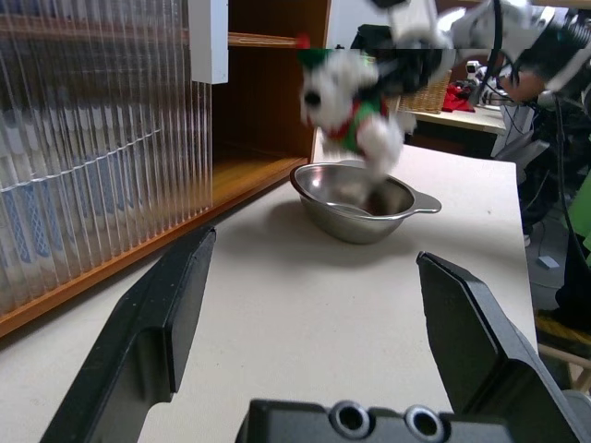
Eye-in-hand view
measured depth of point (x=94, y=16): 20.3 centimetres
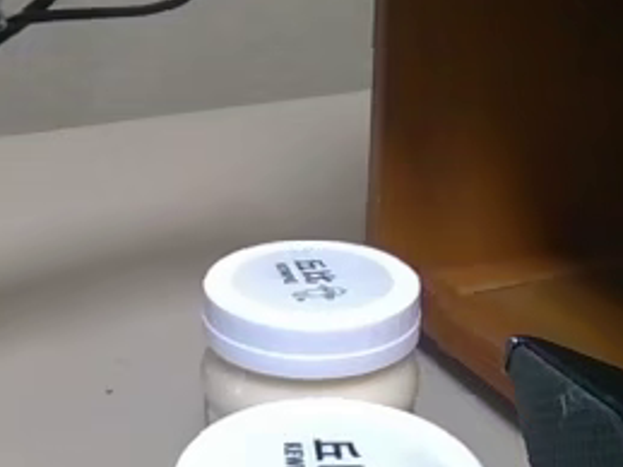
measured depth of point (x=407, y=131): 38.6 centimetres
